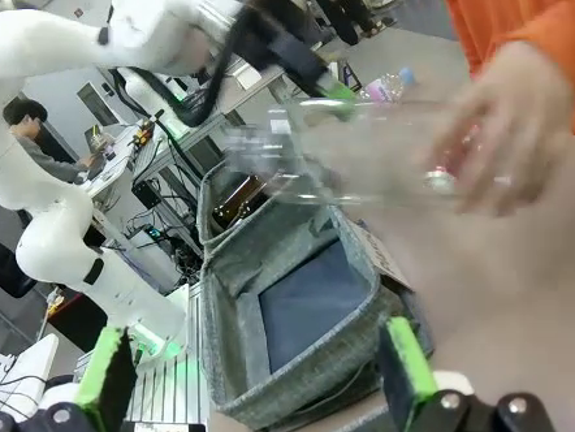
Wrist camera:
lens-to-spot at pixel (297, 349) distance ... 57 cm.
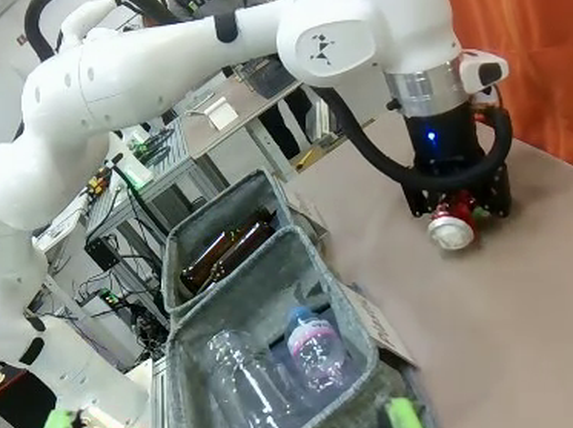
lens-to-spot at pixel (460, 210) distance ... 60 cm.
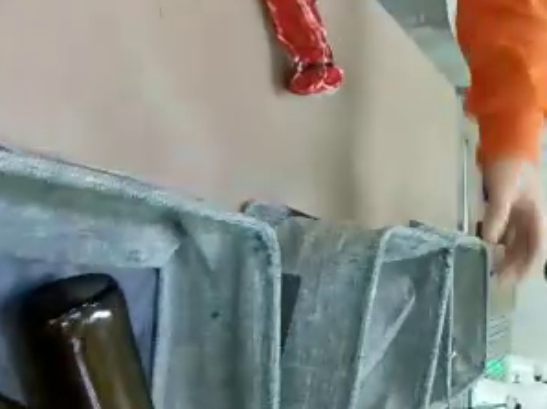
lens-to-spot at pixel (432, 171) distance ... 105 cm.
